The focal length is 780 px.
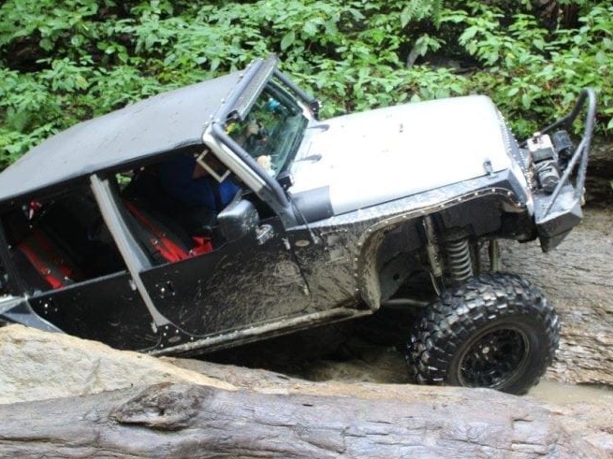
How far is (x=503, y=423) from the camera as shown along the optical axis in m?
3.36

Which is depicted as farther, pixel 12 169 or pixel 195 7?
pixel 195 7

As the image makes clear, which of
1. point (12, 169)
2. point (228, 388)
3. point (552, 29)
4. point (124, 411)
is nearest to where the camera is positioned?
point (124, 411)

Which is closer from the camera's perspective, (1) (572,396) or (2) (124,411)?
(2) (124,411)

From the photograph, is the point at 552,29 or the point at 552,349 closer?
the point at 552,349

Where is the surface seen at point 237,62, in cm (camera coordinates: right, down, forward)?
(-65, -157, 728)

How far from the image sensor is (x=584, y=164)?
14.7ft

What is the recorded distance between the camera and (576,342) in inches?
195

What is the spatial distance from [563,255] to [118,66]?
4.47 m

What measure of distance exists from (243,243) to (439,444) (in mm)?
1479

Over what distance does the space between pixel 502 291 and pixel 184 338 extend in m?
1.76

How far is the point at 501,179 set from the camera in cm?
401

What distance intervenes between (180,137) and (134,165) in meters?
0.29

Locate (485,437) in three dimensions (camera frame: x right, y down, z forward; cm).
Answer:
(73, 86, 329)

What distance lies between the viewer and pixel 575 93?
6482 mm

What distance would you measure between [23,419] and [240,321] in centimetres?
135

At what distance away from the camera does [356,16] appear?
304 inches

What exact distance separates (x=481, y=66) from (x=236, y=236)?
14.2 feet

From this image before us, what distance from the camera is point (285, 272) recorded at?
419 cm

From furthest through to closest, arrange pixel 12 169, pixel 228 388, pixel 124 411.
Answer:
pixel 12 169 → pixel 228 388 → pixel 124 411

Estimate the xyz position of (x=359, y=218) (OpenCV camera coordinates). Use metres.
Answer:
(0.27, -0.06, 4.04)

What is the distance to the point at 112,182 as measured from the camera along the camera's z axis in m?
4.23

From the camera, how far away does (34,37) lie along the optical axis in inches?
324
